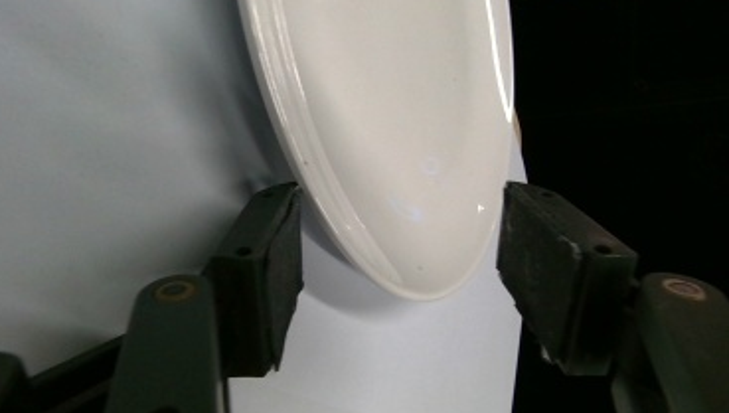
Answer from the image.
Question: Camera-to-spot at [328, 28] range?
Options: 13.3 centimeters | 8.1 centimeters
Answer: 13.3 centimeters

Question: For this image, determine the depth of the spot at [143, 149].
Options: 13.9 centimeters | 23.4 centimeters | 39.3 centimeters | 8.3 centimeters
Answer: 8.3 centimeters

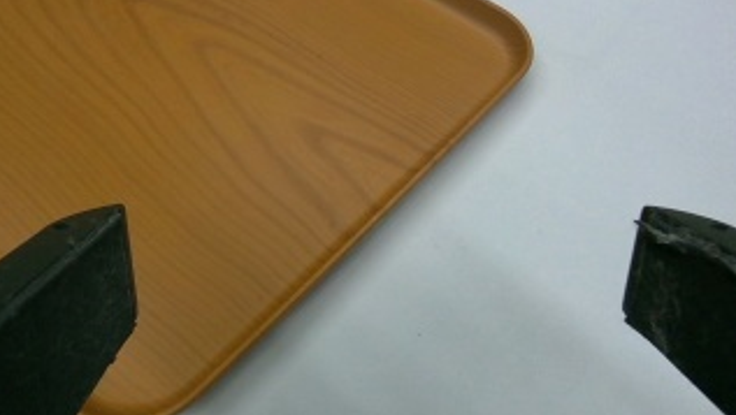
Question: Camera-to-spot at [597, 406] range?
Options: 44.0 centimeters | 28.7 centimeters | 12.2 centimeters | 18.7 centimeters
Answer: 18.7 centimeters

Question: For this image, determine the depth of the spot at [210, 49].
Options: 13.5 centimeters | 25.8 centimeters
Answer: 25.8 centimeters

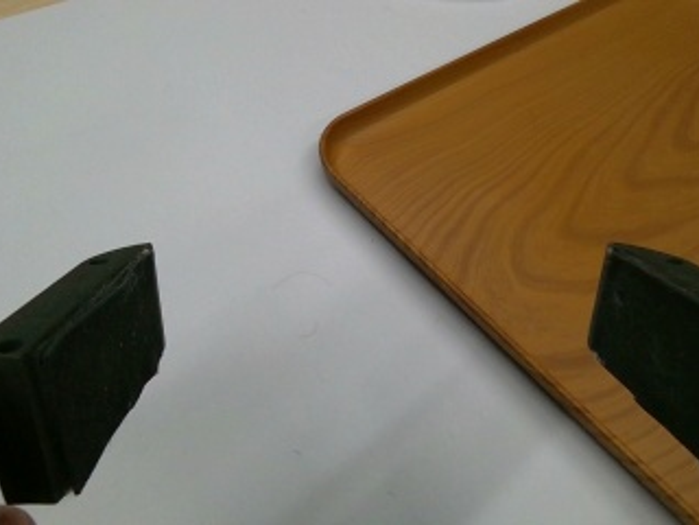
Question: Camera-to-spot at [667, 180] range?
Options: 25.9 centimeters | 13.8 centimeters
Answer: 25.9 centimeters

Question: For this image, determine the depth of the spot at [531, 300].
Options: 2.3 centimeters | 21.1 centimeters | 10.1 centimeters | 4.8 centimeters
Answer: 21.1 centimeters

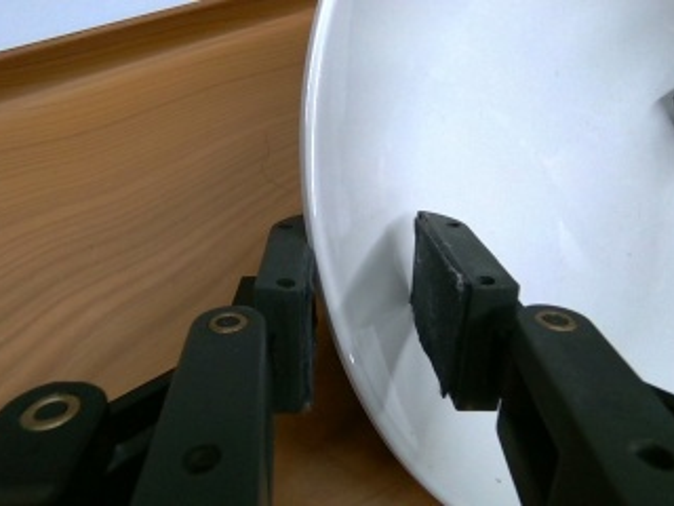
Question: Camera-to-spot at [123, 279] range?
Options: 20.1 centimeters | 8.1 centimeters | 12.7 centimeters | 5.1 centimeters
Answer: 12.7 centimeters

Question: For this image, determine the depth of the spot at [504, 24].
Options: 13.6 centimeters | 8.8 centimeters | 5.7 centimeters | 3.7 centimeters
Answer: 13.6 centimeters

